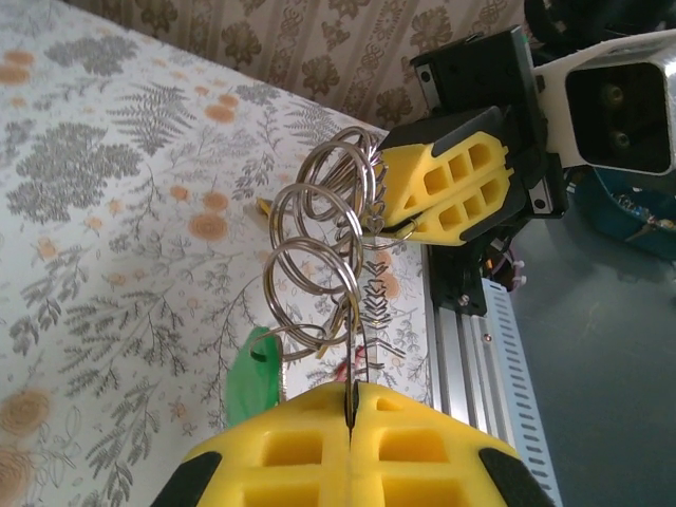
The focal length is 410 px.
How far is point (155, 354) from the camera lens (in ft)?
1.08

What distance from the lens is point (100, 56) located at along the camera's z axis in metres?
0.56

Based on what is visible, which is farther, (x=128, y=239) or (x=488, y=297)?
(x=488, y=297)

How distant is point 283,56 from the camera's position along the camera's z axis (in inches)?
27.37

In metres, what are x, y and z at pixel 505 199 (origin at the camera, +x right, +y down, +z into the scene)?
(0.076, -0.026, 0.191)

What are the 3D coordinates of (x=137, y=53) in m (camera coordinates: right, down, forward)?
(-0.298, -0.293, 0.595)

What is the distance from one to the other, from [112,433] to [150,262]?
0.506 ft

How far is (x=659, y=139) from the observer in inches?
5.64

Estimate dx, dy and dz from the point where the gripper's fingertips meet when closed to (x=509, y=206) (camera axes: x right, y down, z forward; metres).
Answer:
(0.077, -0.057, 0.100)

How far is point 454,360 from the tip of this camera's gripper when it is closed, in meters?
0.37

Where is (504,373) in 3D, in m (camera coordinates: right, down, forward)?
(0.179, 0.131, 0.450)

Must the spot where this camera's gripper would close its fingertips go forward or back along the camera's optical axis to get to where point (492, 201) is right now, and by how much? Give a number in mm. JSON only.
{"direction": "forward", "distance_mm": 96}

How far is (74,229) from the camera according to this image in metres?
0.38

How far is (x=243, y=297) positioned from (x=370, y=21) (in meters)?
0.50

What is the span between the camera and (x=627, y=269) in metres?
0.70

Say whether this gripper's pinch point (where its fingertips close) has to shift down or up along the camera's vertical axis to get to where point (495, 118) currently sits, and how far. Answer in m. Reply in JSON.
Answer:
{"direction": "up", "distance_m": 0.093}

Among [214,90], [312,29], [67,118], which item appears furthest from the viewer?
[312,29]

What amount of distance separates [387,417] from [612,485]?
46.8cm

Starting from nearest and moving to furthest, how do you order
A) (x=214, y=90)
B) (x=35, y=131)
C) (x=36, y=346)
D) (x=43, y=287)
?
(x=36, y=346) → (x=43, y=287) → (x=35, y=131) → (x=214, y=90)

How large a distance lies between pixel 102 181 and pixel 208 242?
0.13 metres

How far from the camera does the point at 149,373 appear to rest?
318 mm

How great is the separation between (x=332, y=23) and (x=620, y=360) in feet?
2.12

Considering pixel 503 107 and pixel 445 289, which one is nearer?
pixel 503 107

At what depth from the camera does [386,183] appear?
0.18m

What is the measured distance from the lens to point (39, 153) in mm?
416

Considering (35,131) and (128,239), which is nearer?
(128,239)

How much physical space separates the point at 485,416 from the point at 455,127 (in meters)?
0.33
